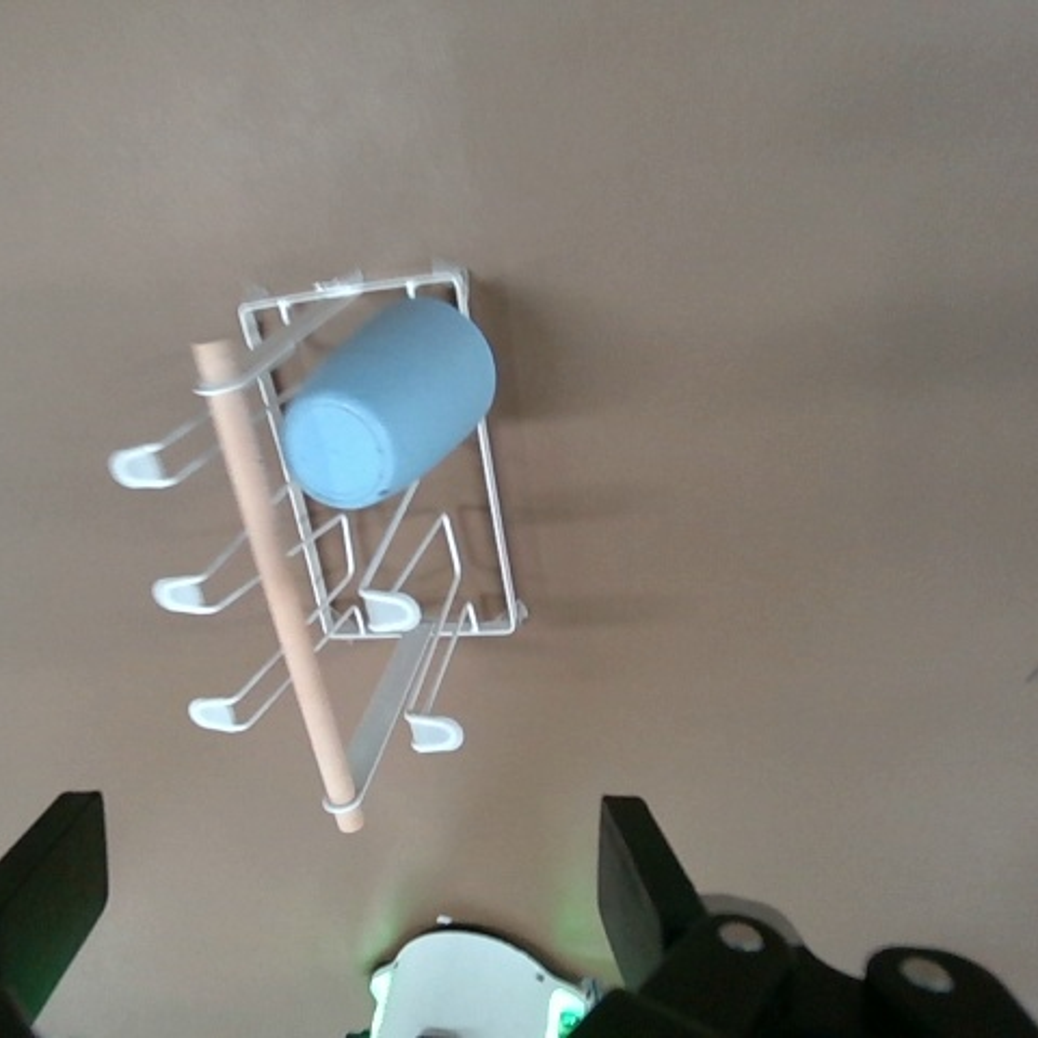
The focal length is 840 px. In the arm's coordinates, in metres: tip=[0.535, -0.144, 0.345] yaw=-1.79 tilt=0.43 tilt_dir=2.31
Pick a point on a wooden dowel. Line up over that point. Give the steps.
Wooden dowel: pixel (241, 453)
Where the gripper would land: (542, 381)
Offset right in the picture ≈ -0.102 m
Offset up in the picture ≈ 0.011 m (as if seen from straight overhead; perspective puts the point's pixel below the landing spot)
Picture right, in the arm's axes = (cos(yaw), sin(yaw)) = (cos(-1.79), sin(-1.79)) = (-0.217, -0.976)
Picture up, in the arm's axes = (-sin(yaw), cos(yaw)) = (0.976, -0.217)
Move = offset right × picture right + offset up × picture up = -0.102 × (-0.217, -0.976) + 0.011 × (0.976, -0.217) = (0.033, 0.097) m
New position = tip + move = (0.535, -0.144) + (0.033, 0.097) = (0.568, -0.047) m
Length of the move = √(0.033² + 0.097²) = 0.102 m
Lined up before the move (within 0.02 m)? 0.102 ≥ 0.02, so no
